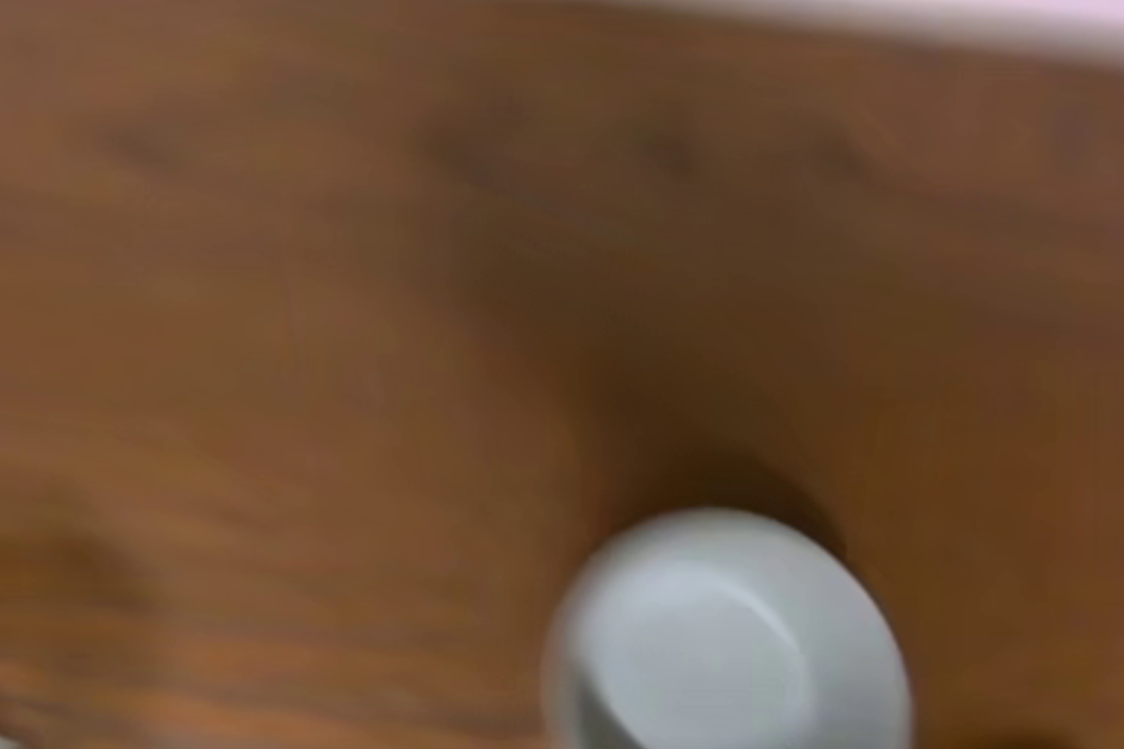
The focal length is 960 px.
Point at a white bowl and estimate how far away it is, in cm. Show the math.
Pixel: (727, 682)
Endpoints: (547, 697), (907, 697)
Span in pixels = 907 - 547 = 360 px
Physical span ≈ 12.4 cm
Depth = focal length × physical span / span in pixels = 960 × 12.4 / 360 = 33.1 cm
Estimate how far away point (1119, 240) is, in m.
0.413
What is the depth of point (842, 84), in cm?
41.6
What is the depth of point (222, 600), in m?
0.354
